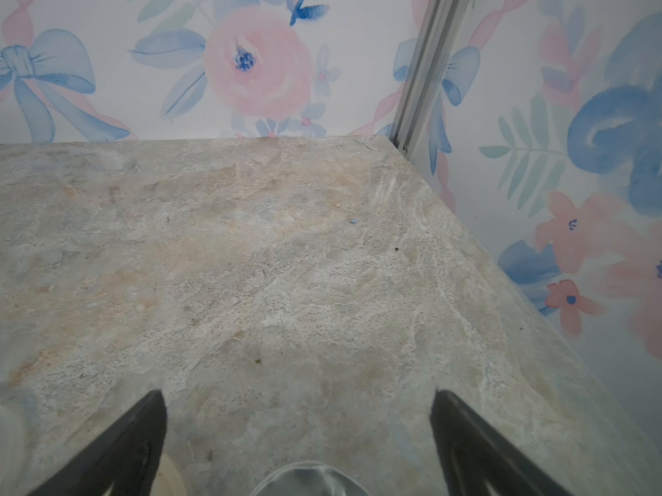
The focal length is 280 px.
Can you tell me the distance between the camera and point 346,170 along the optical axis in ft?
1.230

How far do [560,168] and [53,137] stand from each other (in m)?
0.586

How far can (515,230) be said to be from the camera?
32.3 centimetres

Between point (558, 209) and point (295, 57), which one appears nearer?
point (558, 209)

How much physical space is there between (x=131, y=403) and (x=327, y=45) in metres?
0.419

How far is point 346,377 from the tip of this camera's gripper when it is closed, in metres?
0.102

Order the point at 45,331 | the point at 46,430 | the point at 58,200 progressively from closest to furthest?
the point at 46,430
the point at 45,331
the point at 58,200

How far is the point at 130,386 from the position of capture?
0.162 m

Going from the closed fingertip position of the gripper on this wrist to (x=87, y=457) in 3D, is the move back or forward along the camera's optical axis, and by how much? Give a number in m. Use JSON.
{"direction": "back", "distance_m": 0.033}

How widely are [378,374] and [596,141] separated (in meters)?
0.250

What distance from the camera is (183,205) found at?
278 millimetres

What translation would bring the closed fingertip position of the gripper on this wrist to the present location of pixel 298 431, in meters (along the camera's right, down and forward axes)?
(-0.011, 0.051, 0.069)

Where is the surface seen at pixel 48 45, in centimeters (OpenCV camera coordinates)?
(-32.2, -21.6, 28.8)

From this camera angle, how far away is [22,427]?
138 millimetres

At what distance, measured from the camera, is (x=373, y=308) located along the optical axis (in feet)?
0.761

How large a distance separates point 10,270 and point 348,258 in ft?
0.916

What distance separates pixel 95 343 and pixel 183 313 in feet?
0.188

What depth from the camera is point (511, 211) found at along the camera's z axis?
1.067 feet

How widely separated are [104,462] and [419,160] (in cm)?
48.1

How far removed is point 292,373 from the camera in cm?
18.5

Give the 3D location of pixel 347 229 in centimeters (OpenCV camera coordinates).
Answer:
(1.5, -1.8, 29.4)

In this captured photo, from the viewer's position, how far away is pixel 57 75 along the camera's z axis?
305 mm

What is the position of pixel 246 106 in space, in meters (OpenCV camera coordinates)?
(-0.122, -0.189, 0.389)

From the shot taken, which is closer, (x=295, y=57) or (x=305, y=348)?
(x=305, y=348)

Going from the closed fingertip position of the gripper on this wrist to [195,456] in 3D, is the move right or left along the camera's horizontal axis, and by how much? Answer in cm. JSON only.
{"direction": "left", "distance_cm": 6.6}

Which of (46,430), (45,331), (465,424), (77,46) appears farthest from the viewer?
(77,46)
